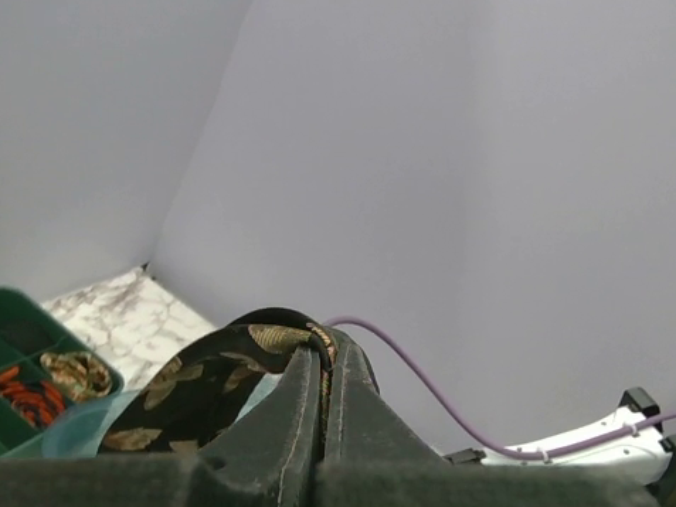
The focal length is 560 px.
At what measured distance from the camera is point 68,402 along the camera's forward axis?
2.253 ft

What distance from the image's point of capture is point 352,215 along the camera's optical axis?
3.167 feet

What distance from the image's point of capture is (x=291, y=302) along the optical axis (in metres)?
1.048

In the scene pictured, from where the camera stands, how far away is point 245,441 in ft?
0.263

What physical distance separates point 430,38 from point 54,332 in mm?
686

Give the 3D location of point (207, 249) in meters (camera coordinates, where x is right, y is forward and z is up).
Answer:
(-0.253, 1.089, 0.006)

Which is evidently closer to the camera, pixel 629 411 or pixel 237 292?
pixel 629 411

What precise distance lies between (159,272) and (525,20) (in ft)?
2.671

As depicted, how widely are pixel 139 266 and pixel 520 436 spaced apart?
792 mm

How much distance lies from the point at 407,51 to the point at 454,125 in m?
0.134

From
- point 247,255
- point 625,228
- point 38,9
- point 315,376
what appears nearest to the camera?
point 315,376

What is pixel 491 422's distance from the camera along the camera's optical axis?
96.6 centimetres

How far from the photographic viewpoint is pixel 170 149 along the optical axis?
972mm

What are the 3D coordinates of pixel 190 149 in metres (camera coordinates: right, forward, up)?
(-0.266, 1.023, 0.188)

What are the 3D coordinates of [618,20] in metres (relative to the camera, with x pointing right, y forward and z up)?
(0.389, 0.768, 0.323)

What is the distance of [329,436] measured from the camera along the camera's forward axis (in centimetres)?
8.2

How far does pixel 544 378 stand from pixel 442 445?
23.1cm

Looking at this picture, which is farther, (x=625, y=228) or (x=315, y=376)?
(x=625, y=228)

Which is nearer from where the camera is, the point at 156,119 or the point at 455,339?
the point at 156,119

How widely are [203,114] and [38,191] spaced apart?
32.7 centimetres

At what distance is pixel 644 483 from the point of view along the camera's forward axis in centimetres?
50.7

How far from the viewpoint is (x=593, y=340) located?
0.882 meters

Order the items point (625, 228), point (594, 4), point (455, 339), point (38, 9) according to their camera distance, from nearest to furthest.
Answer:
point (38, 9) < point (594, 4) < point (625, 228) < point (455, 339)
